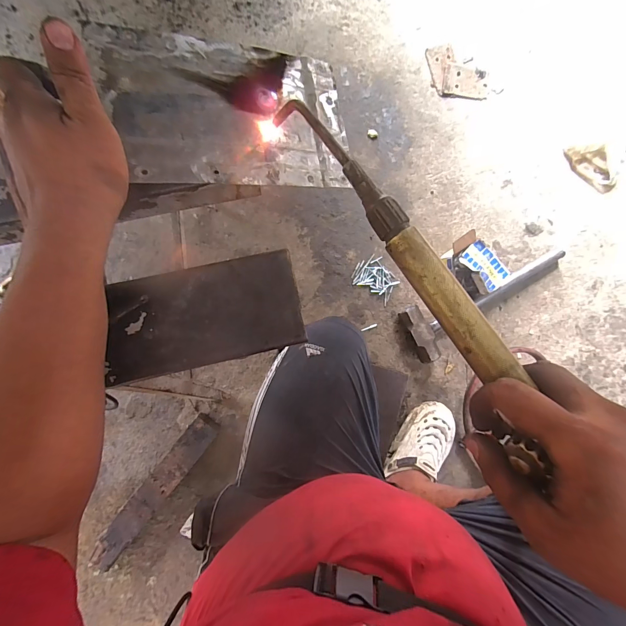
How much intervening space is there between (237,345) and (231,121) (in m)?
0.226

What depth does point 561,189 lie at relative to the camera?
0.876 meters

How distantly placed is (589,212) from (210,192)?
102.6 cm

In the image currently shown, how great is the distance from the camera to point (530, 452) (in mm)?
191

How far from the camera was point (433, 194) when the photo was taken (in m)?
0.865

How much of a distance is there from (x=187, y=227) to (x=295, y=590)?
78.5 cm

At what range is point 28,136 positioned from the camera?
0.229 m

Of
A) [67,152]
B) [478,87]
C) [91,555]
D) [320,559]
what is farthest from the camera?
[478,87]

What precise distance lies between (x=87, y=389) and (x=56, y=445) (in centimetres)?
4.2

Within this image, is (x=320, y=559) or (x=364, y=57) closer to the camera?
(x=320, y=559)

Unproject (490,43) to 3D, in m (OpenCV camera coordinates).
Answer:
(0.489, -0.742, 0.879)

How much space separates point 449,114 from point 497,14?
12.90 inches

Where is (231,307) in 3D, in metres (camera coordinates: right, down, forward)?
(-0.080, -0.006, 0.315)

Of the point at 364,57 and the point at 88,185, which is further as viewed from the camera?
the point at 364,57

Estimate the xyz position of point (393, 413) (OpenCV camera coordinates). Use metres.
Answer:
(0.198, 0.248, 0.789)

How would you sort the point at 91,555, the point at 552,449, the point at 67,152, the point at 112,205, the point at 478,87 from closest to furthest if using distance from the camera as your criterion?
the point at 552,449
the point at 67,152
the point at 112,205
the point at 91,555
the point at 478,87

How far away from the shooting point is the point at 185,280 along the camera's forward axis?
1.039 feet

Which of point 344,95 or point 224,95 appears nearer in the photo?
point 224,95

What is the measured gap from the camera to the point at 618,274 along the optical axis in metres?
0.869

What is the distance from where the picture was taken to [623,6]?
0.906 metres

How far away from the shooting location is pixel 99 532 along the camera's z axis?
2.462 ft

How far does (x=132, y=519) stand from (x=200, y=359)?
0.665 metres

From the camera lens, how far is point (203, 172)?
306 millimetres
